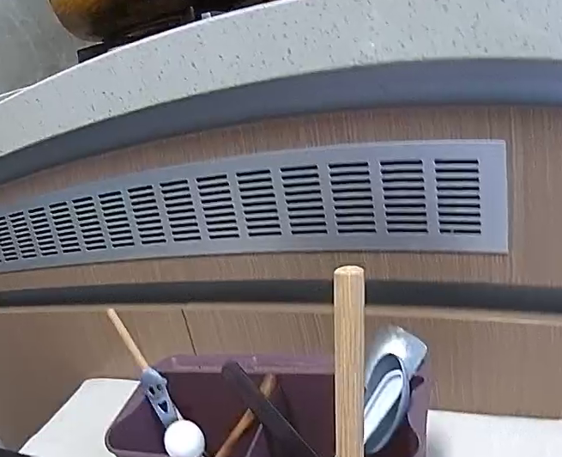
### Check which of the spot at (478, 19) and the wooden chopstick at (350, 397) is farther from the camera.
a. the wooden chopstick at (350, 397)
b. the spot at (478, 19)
b.

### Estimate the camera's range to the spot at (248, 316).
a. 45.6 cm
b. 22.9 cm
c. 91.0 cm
a.

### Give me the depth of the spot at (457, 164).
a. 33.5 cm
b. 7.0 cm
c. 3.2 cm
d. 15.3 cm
a.

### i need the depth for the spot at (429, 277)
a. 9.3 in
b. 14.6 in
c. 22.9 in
b.

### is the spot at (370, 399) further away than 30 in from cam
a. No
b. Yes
a.

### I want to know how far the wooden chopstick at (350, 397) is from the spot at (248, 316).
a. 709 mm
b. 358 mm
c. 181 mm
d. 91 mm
b.

